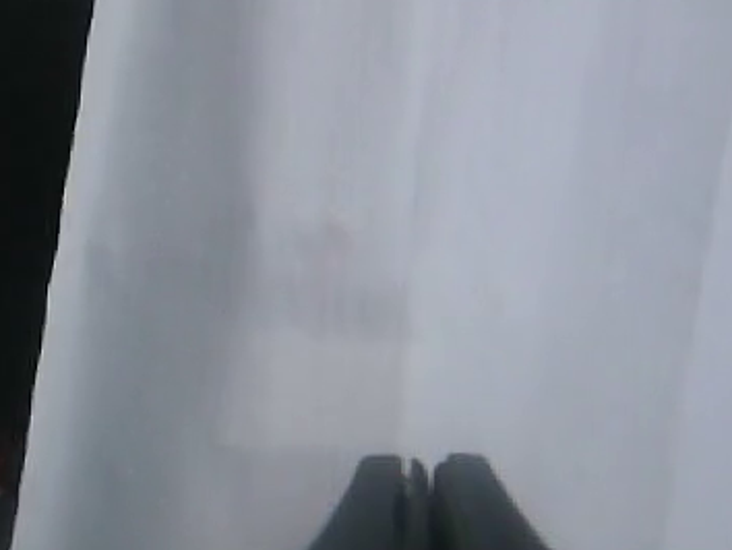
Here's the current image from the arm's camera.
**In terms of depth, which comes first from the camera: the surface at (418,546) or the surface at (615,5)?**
The surface at (418,546)

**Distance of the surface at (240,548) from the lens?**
66.8 centimeters

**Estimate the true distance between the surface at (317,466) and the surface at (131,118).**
25.2 centimeters

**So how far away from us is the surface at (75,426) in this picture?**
66.8 centimeters

